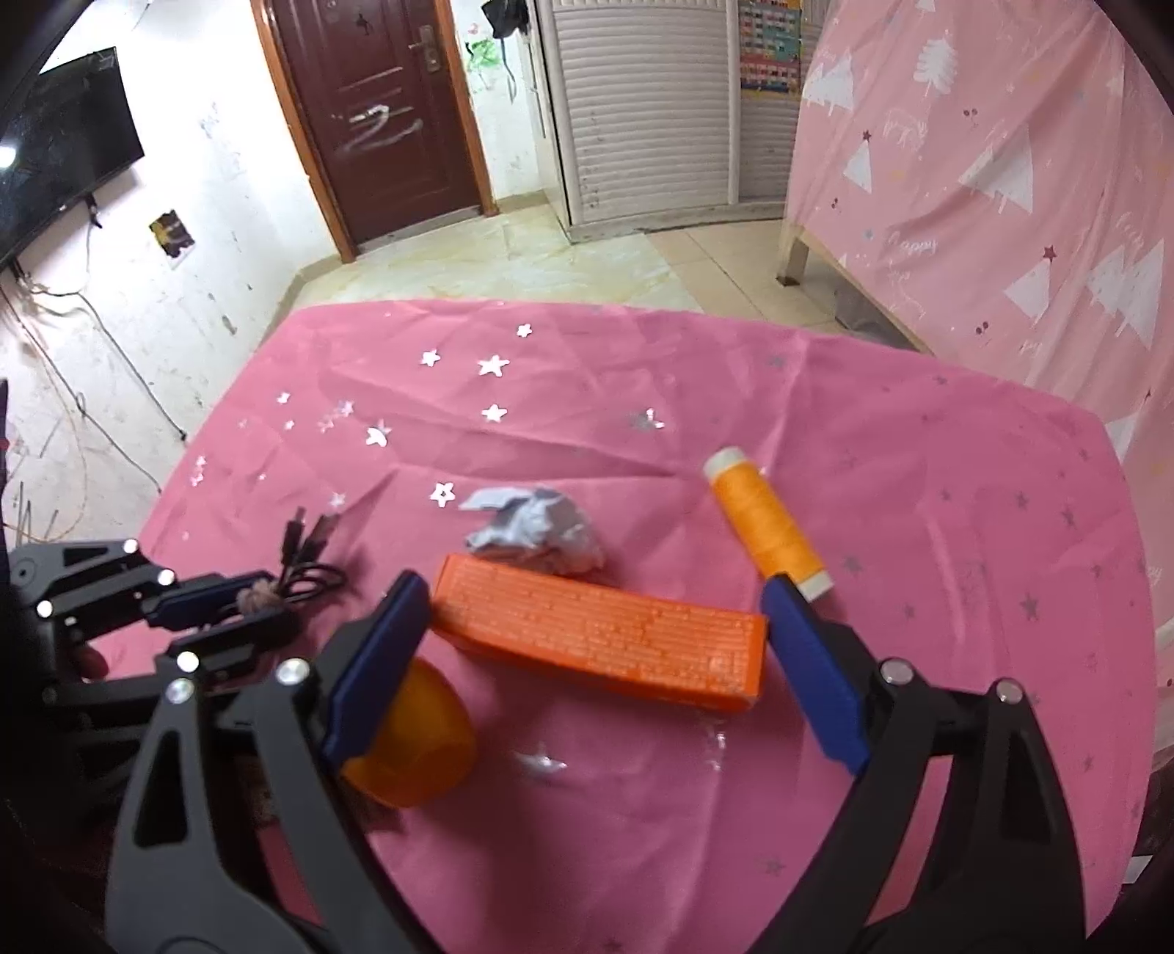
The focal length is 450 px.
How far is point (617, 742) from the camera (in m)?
0.110
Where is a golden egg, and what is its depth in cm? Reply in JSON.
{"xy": [412, 742], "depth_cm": 8.3}
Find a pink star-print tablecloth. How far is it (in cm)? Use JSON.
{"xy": [660, 382], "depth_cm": 18.8}
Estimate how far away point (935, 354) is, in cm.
86.7
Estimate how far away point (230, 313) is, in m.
1.376
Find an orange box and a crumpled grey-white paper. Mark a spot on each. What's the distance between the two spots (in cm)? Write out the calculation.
Orange box: pixel (602, 630), depth ≈ 10.7 cm
Crumpled grey-white paper: pixel (539, 531), depth ≈ 11.9 cm
Difference across the image ≈ 2.9 cm
Depth difference = 11.9 − 10.7 = 1.2 cm
Distance = √(difference across the image² + depth difference²) = √(2.9² + 1.2²) = 3.1 cm
